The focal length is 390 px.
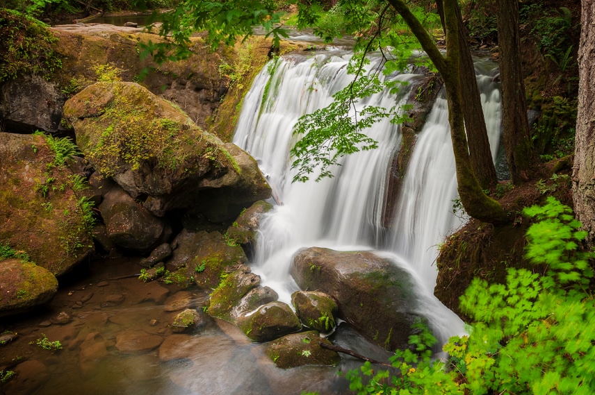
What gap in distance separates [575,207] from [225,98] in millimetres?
9530

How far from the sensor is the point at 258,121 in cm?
987

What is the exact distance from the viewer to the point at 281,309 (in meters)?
5.53

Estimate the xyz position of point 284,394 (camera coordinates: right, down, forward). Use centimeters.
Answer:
(-15, 233, 464)

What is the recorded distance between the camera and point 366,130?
7.20 metres

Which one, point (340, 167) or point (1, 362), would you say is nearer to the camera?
point (1, 362)

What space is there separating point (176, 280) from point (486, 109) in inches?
230

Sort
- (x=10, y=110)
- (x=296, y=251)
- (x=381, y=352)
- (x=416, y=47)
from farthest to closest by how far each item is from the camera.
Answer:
(x=10, y=110)
(x=296, y=251)
(x=381, y=352)
(x=416, y=47)

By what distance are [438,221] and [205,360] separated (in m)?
3.79

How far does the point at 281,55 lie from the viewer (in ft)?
34.2

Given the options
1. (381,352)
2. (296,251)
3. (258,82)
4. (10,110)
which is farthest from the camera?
(258,82)

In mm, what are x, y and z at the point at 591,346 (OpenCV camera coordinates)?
(1500, 760, 1991)

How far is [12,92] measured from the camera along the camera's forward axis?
8336 mm

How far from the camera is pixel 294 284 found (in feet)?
21.5

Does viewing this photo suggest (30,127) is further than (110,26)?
No

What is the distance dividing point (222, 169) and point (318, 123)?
144 inches

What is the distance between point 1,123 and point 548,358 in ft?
33.5

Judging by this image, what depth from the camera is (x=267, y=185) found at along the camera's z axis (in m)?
8.18

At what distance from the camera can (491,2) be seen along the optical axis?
5.76m

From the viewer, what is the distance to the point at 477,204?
3.37m

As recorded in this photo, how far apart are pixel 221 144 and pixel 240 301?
317cm

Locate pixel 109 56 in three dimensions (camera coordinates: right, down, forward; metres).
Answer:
(-4.75, -3.57, 9.70)

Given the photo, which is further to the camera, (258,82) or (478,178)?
(258,82)
